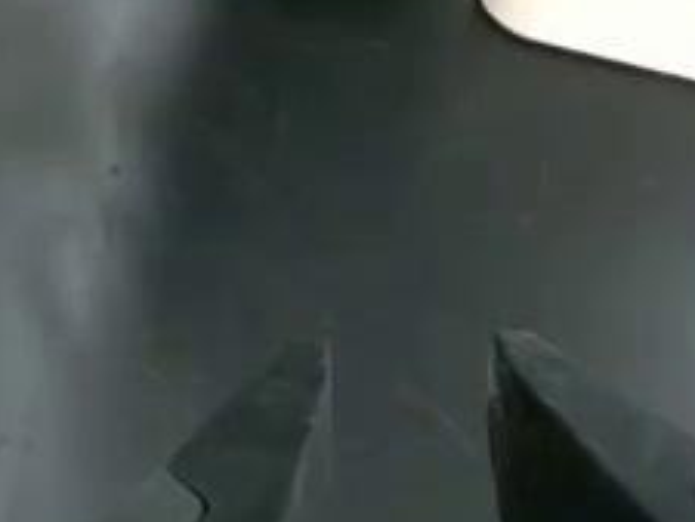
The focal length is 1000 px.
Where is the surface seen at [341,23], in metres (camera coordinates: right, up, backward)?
(-0.003, 0.094, -0.393)

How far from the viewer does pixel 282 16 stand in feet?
1.274

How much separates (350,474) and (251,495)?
0.707 ft

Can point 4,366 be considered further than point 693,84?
No

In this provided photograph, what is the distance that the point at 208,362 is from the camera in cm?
29.2

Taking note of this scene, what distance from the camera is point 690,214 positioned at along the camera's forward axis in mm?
371

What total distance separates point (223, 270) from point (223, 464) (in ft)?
0.782

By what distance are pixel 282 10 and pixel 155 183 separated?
0.342ft

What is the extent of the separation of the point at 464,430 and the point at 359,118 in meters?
0.124

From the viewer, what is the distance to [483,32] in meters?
0.409

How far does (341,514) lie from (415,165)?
0.134 meters

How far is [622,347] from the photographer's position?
0.328 metres

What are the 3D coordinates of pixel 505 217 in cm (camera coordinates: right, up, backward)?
(5.4, 1.5, -35.0)

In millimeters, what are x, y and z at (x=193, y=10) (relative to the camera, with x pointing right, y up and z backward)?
(-59, 95, -380)

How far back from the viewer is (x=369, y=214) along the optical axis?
338 mm

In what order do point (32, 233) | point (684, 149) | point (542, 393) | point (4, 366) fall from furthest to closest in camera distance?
point (684, 149) → point (32, 233) → point (4, 366) → point (542, 393)

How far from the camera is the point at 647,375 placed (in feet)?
1.060

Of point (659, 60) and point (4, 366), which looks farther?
point (659, 60)

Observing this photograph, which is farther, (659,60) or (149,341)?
(659,60)

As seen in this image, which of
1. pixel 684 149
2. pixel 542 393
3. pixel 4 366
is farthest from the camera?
pixel 684 149

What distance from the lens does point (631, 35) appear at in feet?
1.304

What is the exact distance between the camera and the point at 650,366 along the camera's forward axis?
32.6 centimetres

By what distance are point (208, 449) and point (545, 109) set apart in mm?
330
